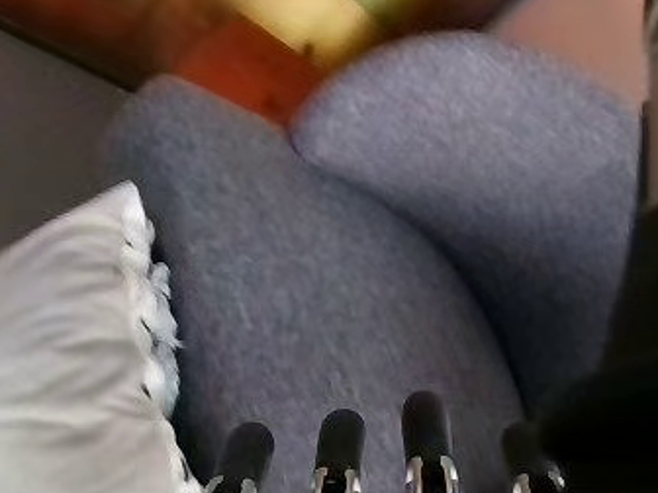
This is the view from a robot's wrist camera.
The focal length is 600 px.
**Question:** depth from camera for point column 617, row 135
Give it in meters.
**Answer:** 0.920

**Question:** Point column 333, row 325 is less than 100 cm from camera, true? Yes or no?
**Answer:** Yes.

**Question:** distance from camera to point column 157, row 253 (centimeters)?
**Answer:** 60.7

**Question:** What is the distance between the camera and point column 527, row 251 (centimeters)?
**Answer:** 96.5

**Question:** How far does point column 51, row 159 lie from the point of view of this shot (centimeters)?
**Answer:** 105.9

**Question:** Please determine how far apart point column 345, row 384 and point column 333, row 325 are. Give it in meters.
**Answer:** 0.068

